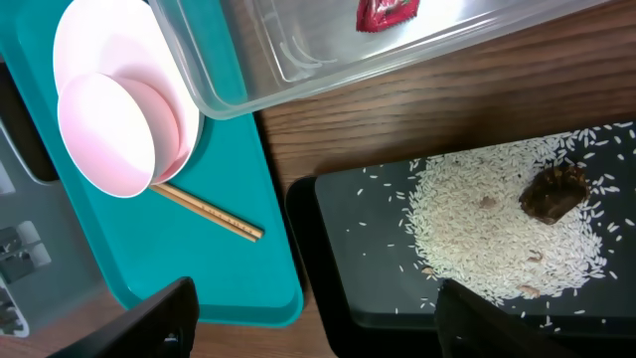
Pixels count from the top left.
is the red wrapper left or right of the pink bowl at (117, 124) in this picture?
right
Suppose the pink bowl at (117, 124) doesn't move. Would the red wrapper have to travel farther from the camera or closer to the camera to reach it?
farther
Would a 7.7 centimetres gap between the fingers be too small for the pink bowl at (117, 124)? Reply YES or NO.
YES.
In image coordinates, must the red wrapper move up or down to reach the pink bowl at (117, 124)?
down
